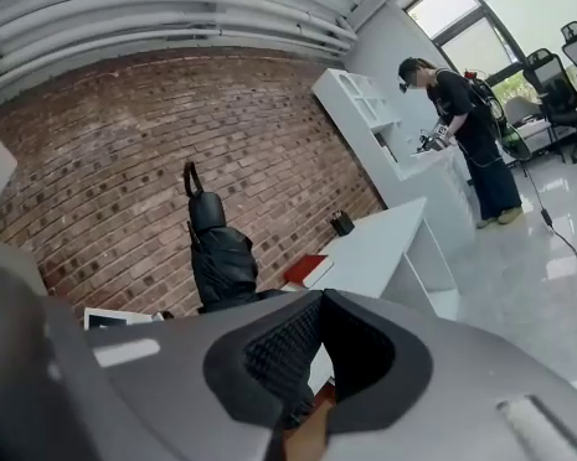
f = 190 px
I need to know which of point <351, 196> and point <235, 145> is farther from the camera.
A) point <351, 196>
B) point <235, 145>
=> A
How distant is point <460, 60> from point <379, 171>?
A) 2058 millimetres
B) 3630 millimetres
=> A
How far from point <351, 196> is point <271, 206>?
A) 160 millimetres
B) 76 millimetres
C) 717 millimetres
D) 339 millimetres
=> C
